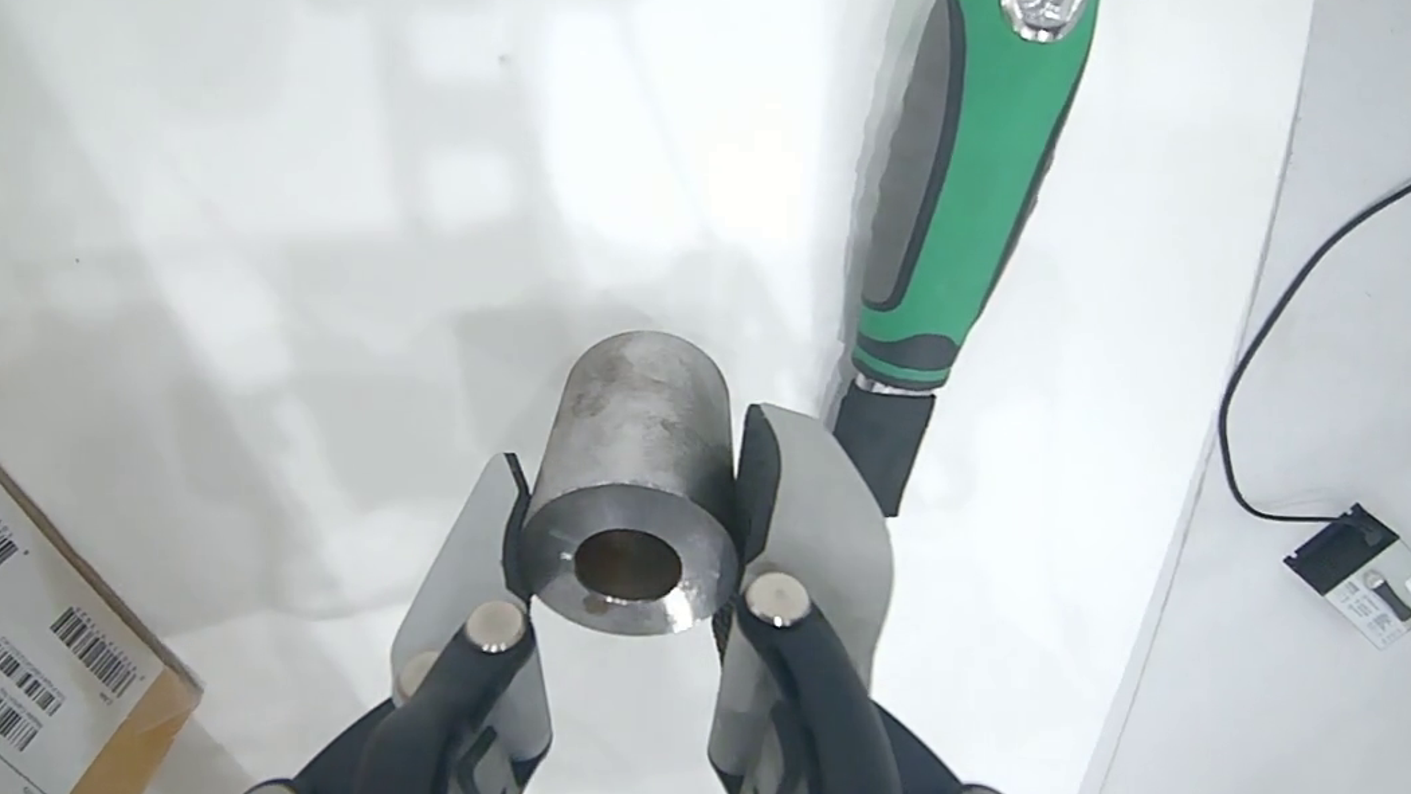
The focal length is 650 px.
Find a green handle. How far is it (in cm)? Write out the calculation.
Pixel: (987, 93)
Opposite edges: (896, 128), (1043, 172)
Size in the image = √((1043 - 896)² + (172 - 128)²) = 153 px
Actual size ≈ 2.7 cm
Distance = focal length × actual size / size in the image = 650 × 2.7 / 153 = 11.5 cm
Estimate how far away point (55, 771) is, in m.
0.180
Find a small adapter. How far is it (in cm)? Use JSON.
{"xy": [1356, 562], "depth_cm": 89.8}
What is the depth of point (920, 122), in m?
0.116
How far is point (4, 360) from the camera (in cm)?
16.2
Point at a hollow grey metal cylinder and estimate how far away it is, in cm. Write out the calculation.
Pixel: (628, 521)
Opposite edges: (534, 489), (732, 478)
Size in the image = √((732 - 534)² + (489 - 478)²) = 198 px
Actual size ≈ 3.3 cm
Distance = focal length × actual size / size in the image = 650 × 3.3 / 198 = 10.8 cm
